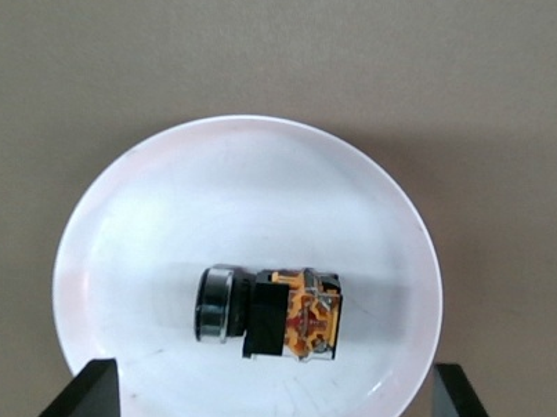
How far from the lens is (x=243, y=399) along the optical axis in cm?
28.7

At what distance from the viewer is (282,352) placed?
0.817 feet

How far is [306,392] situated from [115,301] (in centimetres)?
10.8

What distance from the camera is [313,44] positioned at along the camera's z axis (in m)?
0.24

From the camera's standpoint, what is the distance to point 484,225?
25.9 centimetres

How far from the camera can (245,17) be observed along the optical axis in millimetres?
245

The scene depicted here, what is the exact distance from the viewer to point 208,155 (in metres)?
0.26

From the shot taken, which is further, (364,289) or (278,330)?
(364,289)

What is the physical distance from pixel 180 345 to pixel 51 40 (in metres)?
0.16

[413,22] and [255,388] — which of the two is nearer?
[413,22]

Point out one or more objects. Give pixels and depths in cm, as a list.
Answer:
- switch (271, 315): 24.5 cm
- plate (148, 195): 26.3 cm

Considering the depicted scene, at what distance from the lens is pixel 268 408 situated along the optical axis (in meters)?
0.29

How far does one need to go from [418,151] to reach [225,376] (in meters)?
0.15

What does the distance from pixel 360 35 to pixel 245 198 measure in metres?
0.10

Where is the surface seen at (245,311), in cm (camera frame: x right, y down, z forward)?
(-1.5, 4.7, 24.9)

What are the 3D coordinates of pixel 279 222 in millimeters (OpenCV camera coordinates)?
(1, 7, 264)

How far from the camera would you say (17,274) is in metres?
0.28
